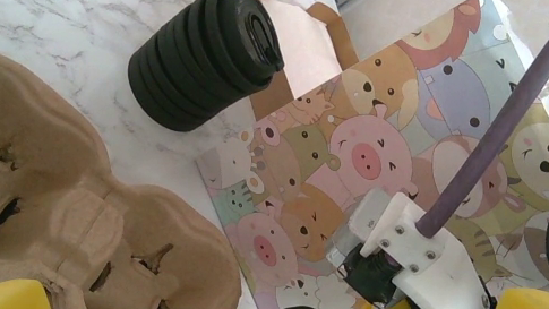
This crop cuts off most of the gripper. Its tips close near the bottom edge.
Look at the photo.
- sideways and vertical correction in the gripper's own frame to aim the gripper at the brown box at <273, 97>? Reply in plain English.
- The sideways and vertical offset from the gripper's axis to the brown box at <273, 97> is 0.2 cm to the left and 10.0 cm down.
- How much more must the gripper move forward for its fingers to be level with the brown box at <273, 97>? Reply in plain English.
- The approach depth from the fingertips to the brown box at <273, 97> is about 39.7 cm.
